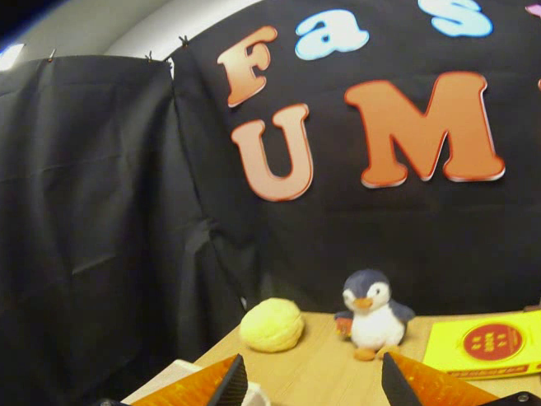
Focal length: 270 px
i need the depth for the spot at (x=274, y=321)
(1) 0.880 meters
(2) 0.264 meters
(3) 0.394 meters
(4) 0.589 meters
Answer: (4) 0.589 meters
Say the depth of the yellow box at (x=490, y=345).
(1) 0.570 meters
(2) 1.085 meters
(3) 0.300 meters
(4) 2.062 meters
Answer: (3) 0.300 meters
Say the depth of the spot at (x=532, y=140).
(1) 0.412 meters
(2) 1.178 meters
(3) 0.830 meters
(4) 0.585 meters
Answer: (1) 0.412 meters
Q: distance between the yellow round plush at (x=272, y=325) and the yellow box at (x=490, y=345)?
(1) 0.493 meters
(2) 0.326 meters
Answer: (1) 0.493 meters
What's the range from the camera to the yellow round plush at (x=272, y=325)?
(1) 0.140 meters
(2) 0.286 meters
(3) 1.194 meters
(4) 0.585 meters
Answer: (4) 0.585 meters
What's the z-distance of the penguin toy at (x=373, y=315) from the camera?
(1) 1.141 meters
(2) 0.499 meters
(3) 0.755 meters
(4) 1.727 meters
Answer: (2) 0.499 meters
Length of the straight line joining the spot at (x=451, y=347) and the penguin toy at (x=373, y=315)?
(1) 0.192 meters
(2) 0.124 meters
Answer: (1) 0.192 meters
